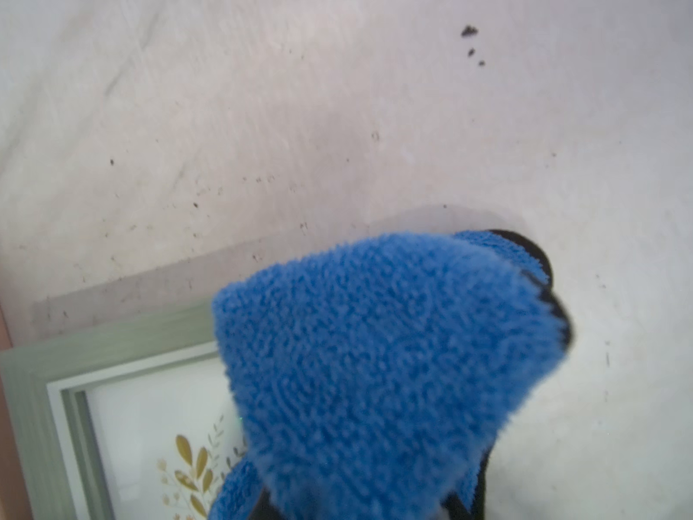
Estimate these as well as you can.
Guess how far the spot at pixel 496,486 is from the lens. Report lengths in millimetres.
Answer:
131 millimetres
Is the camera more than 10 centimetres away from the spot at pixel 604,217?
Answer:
yes
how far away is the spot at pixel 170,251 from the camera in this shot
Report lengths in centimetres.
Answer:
13.1 centimetres
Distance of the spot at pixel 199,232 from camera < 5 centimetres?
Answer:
no
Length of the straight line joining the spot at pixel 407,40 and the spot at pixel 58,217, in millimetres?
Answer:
181 millimetres
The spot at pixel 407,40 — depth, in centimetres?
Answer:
12.4 centimetres
